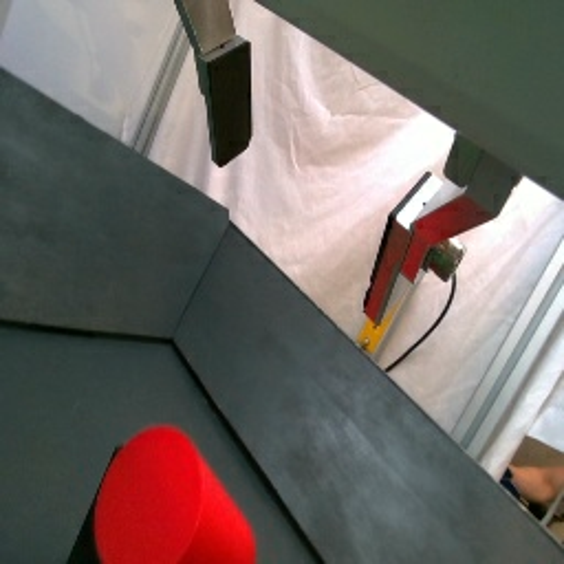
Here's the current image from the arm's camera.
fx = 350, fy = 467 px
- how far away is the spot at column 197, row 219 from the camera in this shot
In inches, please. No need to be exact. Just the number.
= 24
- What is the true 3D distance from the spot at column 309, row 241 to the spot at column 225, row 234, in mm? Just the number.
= 167
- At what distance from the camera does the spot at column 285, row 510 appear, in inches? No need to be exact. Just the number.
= 16
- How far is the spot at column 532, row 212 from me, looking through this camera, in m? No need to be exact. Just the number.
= 0.51
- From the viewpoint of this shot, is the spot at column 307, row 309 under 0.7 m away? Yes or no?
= Yes
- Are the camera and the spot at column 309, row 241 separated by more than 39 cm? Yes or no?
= Yes
